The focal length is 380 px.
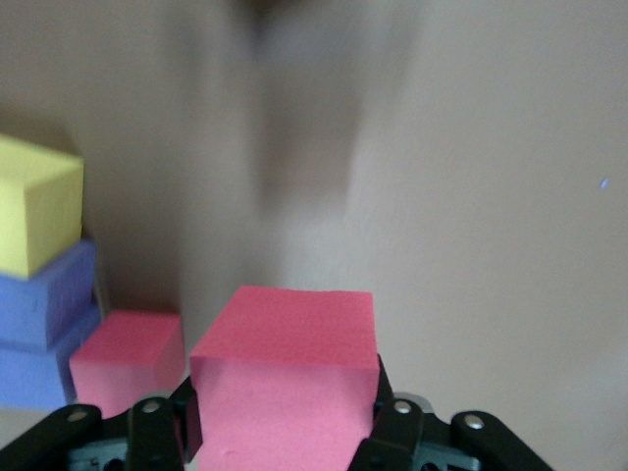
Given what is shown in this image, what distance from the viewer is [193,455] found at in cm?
12.9

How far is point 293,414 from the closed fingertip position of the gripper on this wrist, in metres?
0.041

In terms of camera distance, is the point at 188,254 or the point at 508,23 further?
the point at 188,254

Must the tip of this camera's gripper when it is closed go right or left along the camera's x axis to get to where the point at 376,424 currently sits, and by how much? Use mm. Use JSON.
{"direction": "right", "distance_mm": 27}

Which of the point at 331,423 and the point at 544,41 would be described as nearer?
the point at 331,423

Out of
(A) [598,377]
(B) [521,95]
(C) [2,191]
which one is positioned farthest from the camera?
(A) [598,377]

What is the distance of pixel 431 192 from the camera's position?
26.9 cm

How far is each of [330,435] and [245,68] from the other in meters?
0.211

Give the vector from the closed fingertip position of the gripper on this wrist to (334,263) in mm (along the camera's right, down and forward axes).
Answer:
(23, -44, 131)

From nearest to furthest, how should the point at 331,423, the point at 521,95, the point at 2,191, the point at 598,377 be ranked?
the point at 331,423 < the point at 2,191 < the point at 521,95 < the point at 598,377

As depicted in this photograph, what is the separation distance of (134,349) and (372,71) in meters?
0.258

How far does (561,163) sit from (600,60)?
0.210ft

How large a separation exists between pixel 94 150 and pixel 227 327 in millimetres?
195

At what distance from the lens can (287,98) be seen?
244 millimetres

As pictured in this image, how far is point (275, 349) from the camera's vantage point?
0.415 ft

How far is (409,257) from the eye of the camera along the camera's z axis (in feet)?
0.957

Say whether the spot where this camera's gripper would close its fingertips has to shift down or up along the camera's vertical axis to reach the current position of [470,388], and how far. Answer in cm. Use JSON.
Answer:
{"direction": "down", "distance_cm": 7.4}

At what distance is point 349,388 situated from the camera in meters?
0.119

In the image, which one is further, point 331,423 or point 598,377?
point 598,377

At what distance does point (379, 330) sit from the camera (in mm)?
322

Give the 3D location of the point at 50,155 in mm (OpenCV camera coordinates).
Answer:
(-185, -58, 261)

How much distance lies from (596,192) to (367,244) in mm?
165

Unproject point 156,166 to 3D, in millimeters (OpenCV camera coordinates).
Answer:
(-112, -51, 265)

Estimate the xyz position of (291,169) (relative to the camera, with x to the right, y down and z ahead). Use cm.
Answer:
(-1.7, -4.9, 26.4)

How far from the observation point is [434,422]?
0.109m

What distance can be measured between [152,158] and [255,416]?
202 mm

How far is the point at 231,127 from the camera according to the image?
0.828ft
